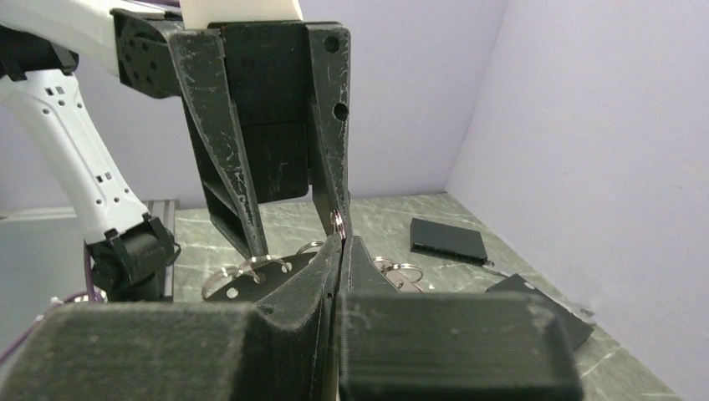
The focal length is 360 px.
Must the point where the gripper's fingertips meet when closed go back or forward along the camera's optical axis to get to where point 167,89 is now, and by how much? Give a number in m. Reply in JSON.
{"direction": "forward", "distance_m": 0.121}

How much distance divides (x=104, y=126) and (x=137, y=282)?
13.73 inches

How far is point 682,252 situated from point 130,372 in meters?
0.74

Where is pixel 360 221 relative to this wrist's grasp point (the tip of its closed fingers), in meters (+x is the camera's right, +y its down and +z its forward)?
(0.005, 0.034, 0.681)

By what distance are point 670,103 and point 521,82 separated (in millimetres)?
303

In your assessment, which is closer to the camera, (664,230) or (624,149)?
(664,230)

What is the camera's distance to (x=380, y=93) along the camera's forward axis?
82.1 cm

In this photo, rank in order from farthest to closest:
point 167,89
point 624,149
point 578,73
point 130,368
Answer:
1. point 578,73
2. point 624,149
3. point 167,89
4. point 130,368

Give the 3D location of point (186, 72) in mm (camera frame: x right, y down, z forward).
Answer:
(-77, -56, 159)

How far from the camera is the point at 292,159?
0.21 m

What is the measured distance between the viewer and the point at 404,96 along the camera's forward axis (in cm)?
85.1

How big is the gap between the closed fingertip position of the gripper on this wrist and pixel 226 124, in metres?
0.08

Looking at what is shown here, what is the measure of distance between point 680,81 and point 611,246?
28.5 cm

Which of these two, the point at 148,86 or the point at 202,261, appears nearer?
the point at 148,86

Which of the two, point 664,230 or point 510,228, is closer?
point 664,230

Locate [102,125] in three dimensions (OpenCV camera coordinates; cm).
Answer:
(-46.2, -13.1, 64.2)

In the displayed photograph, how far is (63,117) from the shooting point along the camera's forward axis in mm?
400

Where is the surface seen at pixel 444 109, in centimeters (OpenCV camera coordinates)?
(21.1, -22.6, 91.9)

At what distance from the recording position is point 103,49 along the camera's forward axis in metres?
0.29

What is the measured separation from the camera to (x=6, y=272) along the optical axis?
0.54 meters

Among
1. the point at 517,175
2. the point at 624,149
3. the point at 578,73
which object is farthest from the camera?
the point at 517,175

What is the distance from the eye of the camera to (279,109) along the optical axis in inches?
7.55

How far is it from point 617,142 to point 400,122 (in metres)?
0.45

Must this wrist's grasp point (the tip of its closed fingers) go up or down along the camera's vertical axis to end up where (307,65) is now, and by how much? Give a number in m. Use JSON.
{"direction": "up", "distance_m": 0.086}

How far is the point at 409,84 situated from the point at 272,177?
0.70 m

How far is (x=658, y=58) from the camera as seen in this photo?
571 mm

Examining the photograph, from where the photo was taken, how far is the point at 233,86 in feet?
0.58
